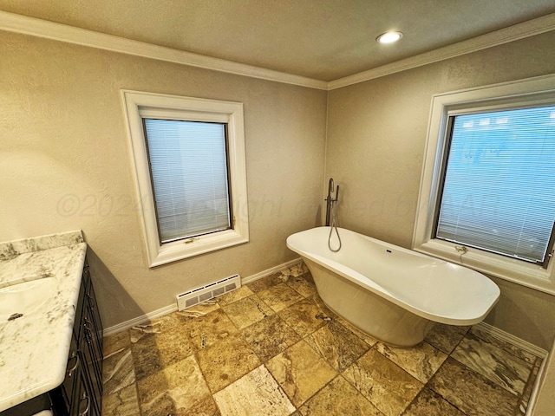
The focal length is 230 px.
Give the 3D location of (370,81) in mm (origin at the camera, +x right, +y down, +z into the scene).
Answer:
(1008, -1364, 2447)

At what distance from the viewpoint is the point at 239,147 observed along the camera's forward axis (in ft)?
7.74

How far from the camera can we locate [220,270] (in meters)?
2.51

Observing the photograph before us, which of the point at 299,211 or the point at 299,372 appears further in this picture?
the point at 299,211

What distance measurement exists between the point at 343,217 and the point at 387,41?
6.28ft

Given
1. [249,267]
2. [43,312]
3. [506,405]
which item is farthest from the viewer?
[249,267]

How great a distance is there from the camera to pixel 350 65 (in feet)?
7.42

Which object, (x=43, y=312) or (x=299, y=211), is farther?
(x=299, y=211)

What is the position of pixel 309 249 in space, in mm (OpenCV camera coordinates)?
(383, 499, 2742)

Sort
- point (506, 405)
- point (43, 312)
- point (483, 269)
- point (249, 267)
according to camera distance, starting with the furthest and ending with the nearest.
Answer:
1. point (249, 267)
2. point (483, 269)
3. point (506, 405)
4. point (43, 312)

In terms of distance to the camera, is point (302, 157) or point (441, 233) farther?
point (302, 157)

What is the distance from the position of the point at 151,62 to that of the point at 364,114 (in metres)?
2.13

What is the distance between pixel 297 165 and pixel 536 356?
105 inches

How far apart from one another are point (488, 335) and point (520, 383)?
443mm

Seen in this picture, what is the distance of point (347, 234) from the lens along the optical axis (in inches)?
109

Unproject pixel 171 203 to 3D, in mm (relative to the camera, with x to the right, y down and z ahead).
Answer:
(-1038, -47, 2211)

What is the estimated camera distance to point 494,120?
184 centimetres

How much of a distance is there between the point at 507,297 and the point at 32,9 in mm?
3821

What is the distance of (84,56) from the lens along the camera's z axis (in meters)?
1.57

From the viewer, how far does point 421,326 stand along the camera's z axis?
1.67m

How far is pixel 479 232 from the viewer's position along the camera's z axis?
203 centimetres

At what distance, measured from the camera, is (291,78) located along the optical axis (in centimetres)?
255

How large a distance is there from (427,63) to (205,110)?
2040 millimetres
